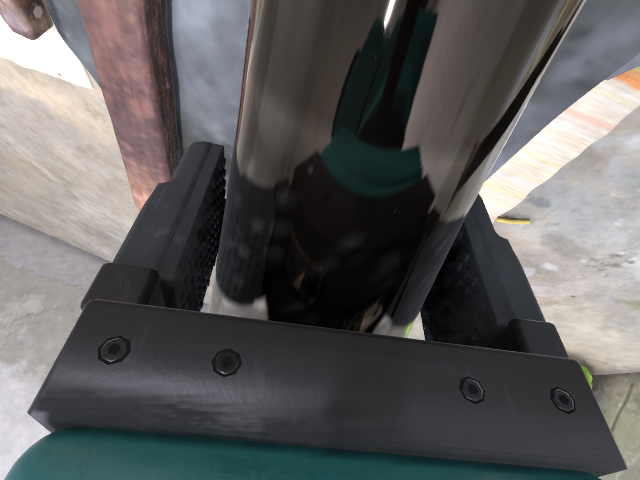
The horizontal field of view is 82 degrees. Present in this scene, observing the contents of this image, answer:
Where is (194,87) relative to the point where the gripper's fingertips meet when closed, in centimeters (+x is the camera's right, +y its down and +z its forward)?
(-7.2, -7.2, 7.1)

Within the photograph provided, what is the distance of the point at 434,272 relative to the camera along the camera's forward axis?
0.299 ft

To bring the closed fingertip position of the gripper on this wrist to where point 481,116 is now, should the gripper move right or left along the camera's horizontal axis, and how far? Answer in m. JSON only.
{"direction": "right", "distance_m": 0.021}

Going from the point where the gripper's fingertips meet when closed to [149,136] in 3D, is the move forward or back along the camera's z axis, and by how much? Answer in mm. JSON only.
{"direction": "forward", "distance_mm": 86}

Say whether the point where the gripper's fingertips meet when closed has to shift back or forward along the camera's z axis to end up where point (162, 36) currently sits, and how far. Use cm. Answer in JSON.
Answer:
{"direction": "forward", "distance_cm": 3.8}

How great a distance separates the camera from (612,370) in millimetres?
889

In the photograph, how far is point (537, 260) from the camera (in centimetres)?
63.2

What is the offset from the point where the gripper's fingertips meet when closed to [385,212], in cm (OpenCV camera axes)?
(0.8, 0.6, -6.5)

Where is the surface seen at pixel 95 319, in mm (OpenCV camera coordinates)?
(-38, 13, 62)

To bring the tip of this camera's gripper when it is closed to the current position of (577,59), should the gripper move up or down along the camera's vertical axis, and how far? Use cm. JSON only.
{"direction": "up", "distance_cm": 5.1}

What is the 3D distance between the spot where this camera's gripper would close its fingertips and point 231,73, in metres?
0.102

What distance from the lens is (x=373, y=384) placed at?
0.206 feet

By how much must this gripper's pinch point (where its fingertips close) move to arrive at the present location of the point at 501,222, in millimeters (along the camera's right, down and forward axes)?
(284, -16, 452)

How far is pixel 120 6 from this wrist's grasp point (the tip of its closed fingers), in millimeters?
117

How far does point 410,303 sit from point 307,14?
69 millimetres

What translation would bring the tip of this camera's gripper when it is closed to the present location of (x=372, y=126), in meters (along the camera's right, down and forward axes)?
(0.004, -0.006, -0.076)

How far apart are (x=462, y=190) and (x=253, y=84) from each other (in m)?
0.042

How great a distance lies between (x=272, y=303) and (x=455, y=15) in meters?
0.069

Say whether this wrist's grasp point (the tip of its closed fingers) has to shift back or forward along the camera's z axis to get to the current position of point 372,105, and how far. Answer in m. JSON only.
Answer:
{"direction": "back", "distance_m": 0.078}

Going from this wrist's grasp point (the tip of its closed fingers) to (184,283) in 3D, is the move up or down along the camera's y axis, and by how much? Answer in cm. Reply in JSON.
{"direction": "down", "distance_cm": 2.2}
